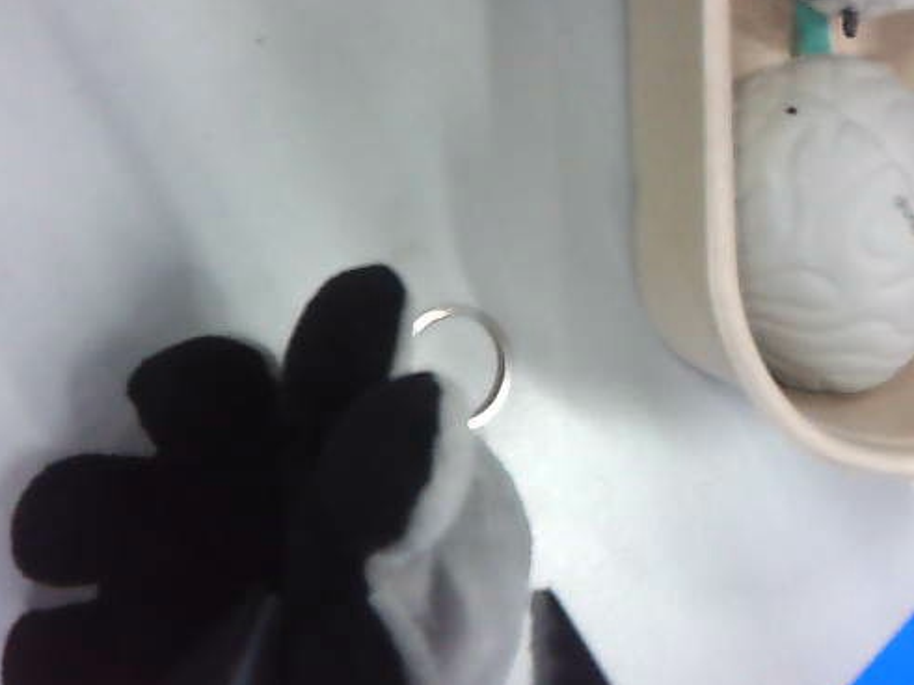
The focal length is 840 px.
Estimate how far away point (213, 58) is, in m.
0.158
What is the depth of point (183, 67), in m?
0.155
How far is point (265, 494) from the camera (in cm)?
13.1
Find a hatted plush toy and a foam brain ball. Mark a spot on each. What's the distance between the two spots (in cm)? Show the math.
Hatted plush toy: pixel (326, 490), depth ~ 9.8 cm
Foam brain ball: pixel (851, 201), depth ~ 15.7 cm
Difference in the image plane ~ 9.4 cm
Depth difference = 15.7 - 9.8 = 5.9 cm
Distance = sqrt(difference in the image plane**2 + depth difference**2) = sqrt(9.4**2 + 5.9**2) = 11.1 cm
